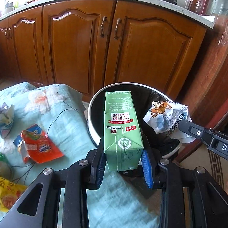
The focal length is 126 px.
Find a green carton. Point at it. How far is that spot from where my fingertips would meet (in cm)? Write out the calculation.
Where the fingertips would meet: pixel (122, 140), depth ≈ 13.1 cm
Green carton: pixel (121, 129), depth ≈ 11.5 cm
Forward = object depth - fingertip depth = 11.5 - 13.1 = -1.6 cm
Right of the fingertips ≈ -0.1 cm
Down from the fingertips ≈ -1.5 cm
Distance = sqrt(forward^2 + right^2 + down^2) = sqrt((-1.6)^2 + (-0.1)^2 + (-1.5)^2) = 2.2 cm
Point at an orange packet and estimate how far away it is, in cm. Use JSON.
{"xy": [40, 145], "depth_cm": 15.9}
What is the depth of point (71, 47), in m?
0.604
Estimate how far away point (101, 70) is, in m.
0.685
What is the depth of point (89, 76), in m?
0.722
